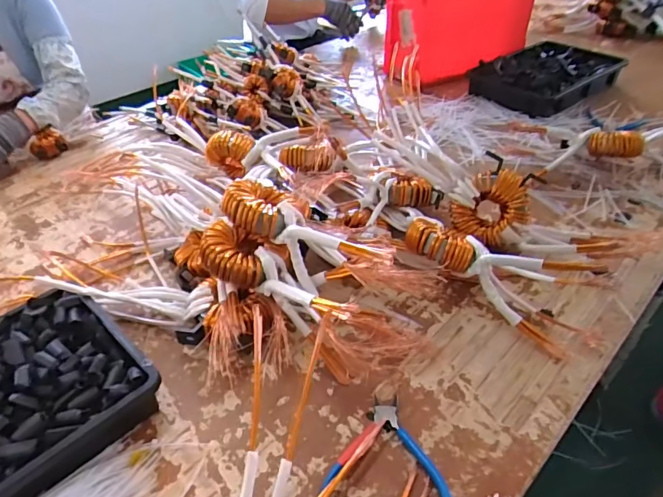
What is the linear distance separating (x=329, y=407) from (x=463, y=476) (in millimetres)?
159

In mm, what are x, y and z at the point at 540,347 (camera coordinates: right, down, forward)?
(263, 125, 574)

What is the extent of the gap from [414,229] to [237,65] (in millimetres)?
722

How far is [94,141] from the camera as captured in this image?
1.079 metres

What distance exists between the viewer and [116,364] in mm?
529

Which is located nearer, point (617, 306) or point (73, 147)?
point (617, 306)

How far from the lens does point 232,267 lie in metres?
0.562

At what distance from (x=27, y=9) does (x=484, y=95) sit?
109.3 centimetres

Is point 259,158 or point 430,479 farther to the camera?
point 259,158

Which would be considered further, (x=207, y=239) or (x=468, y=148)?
(x=468, y=148)

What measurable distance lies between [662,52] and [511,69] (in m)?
0.558

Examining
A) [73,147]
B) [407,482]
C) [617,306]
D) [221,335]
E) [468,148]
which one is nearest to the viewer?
[407,482]

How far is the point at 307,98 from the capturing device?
1.112 metres

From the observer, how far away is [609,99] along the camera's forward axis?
1.115 metres

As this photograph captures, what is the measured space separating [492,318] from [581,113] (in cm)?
70.1

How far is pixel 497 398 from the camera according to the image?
21.01 inches

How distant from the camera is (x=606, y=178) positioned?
846 millimetres

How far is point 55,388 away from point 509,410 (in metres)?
0.505

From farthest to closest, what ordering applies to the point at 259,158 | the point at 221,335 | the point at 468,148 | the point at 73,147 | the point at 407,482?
the point at 73,147 → the point at 468,148 → the point at 259,158 → the point at 221,335 → the point at 407,482

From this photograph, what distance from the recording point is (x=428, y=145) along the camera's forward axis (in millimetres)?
750

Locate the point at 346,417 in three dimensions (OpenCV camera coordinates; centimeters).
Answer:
(1.7, 19.5, 52.4)

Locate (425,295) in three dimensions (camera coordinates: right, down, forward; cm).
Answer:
(13.5, 6.7, 65.3)

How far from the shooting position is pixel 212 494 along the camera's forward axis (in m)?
0.466
